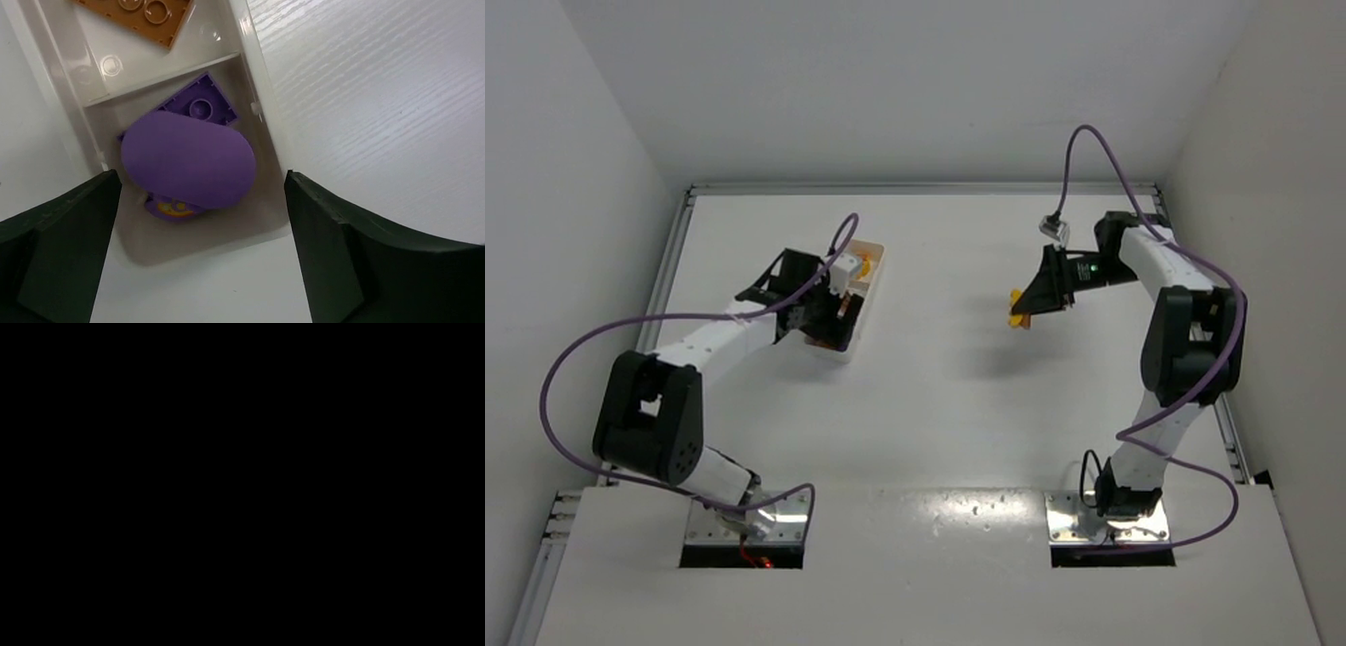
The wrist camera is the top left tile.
### How far does the hand have to reach forward to get level with the square purple block near <200, 102>, in millimeters? Answer in JSON.
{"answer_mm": 54}

### How close are the fingertips to the big purple block near <188, 160>, distance-wise, in millimeters? Answer in JSON.
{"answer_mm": 10}

### How far should the hand move laterally to line up with the white tray near <237, 26>, in millimeters? Answer in JSON. Use signs: + is right.
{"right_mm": 16}

### how far ahead along the gripper direction is the white tray near <237, 26>
Give it in millimeters. Answer in JSON.
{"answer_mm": 46}

